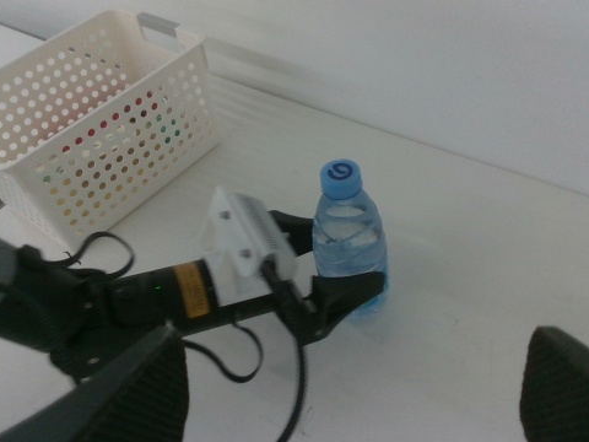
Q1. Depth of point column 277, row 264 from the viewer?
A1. It's about 39 centimetres away.

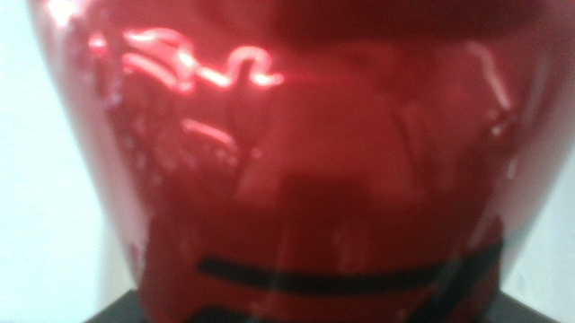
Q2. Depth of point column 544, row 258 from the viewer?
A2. It's about 28 centimetres away.

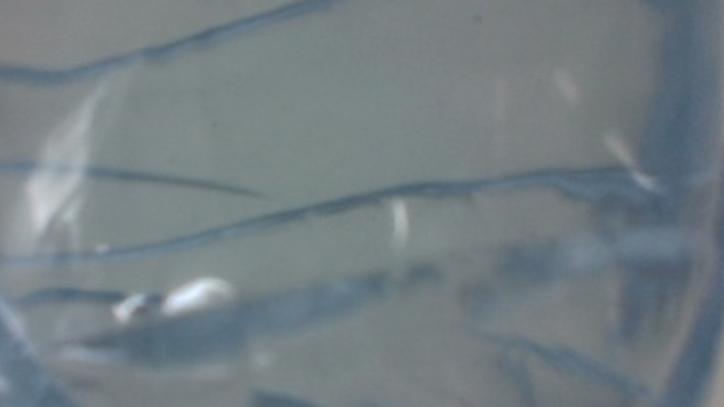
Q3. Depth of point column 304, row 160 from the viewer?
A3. It's about 31 centimetres away.

